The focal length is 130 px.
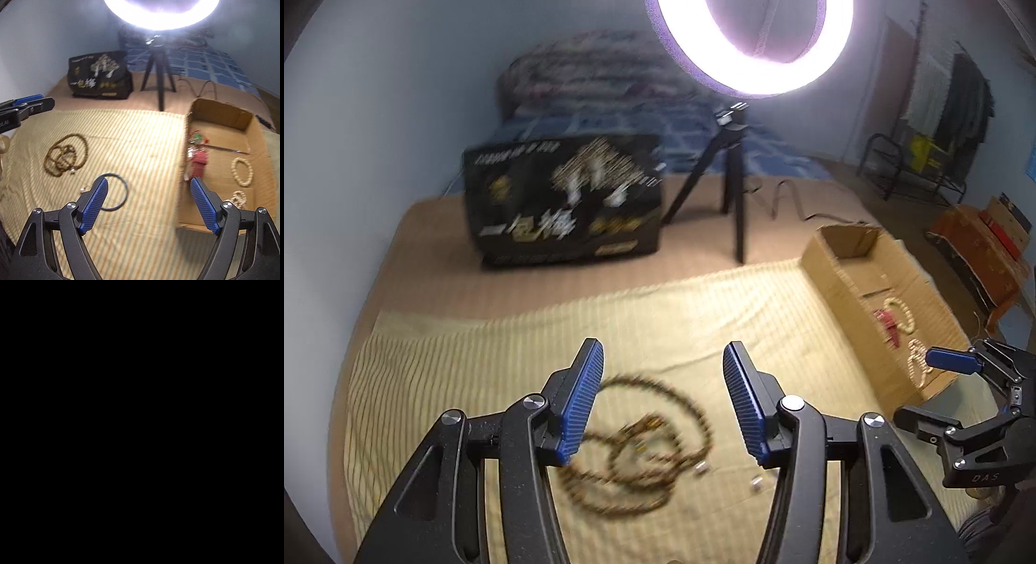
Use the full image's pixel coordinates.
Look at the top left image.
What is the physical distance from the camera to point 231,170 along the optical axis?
212 millimetres

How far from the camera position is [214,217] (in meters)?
0.059

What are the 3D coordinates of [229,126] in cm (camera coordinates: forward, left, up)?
(27.9, -22.7, 3.6)

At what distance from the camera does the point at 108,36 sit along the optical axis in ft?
2.592

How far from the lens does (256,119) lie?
21.6cm

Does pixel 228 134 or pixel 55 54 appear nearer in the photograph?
pixel 228 134

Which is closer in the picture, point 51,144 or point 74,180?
point 74,180

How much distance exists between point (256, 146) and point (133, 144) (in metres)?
0.276

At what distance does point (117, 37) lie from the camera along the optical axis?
88.5 cm

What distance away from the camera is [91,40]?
0.659 metres

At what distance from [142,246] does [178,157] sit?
0.177m

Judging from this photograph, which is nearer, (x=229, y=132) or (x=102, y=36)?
(x=229, y=132)

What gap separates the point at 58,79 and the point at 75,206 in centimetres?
73.1

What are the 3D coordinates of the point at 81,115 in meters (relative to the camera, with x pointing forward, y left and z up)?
(0.362, 0.175, 0.073)

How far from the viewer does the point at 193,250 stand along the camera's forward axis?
0.458ft

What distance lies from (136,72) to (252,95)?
53.0 cm

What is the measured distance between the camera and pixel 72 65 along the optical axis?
0.372 metres
